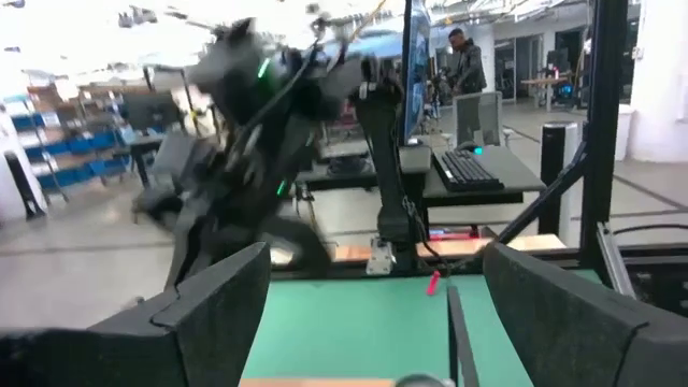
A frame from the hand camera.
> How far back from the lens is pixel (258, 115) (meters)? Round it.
Approx. 0.28 meters.
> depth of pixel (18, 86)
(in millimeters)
Approx. 4561 millimeters.
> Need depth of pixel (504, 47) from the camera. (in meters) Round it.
Approx. 4.84 meters.
